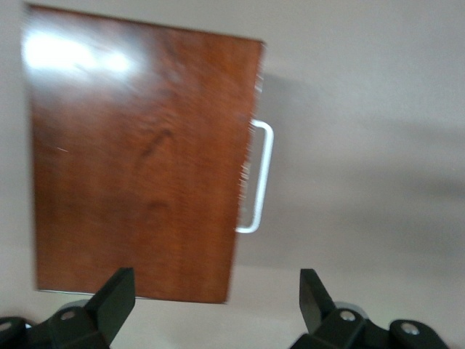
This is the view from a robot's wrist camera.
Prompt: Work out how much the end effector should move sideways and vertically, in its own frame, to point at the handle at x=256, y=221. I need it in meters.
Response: Move 0.054 m to the right and 0.067 m down.

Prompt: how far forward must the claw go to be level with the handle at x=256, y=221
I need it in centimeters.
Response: Roughly 42.2 cm ahead of the tips.

